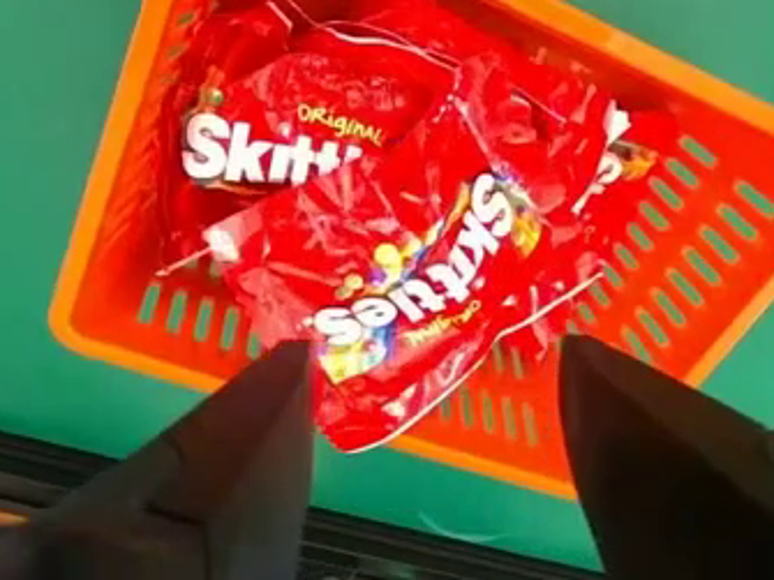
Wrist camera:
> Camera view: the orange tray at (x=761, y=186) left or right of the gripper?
right
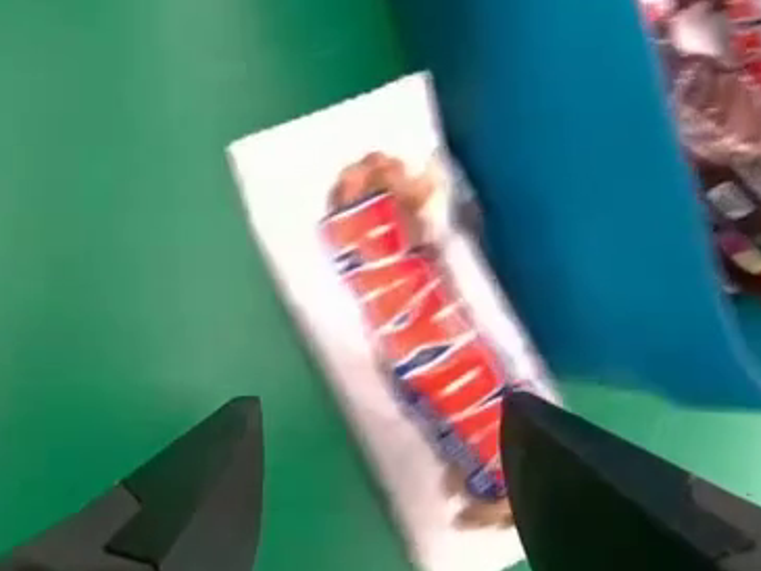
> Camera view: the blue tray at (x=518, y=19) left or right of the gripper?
right
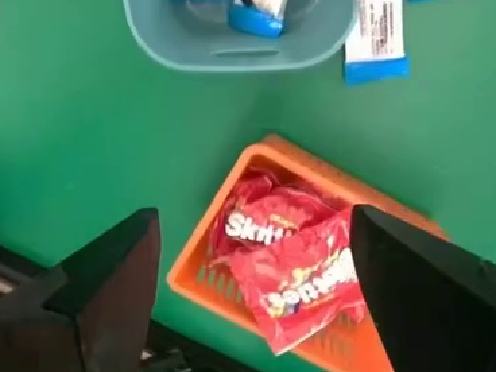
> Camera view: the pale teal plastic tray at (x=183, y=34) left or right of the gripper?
left
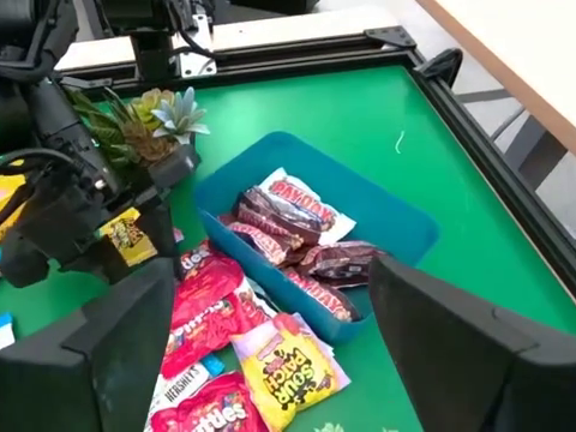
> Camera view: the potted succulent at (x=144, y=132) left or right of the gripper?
left
